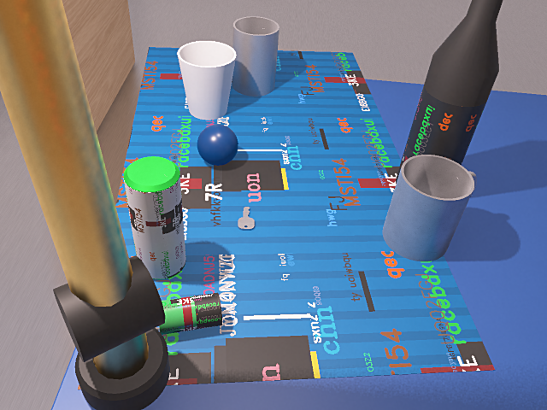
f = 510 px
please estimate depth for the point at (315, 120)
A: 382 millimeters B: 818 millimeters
B
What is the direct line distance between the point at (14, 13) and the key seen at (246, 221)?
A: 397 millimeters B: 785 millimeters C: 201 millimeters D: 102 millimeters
A
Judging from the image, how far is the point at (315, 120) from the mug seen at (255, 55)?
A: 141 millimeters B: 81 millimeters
A
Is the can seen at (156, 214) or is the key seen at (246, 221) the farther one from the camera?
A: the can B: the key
B
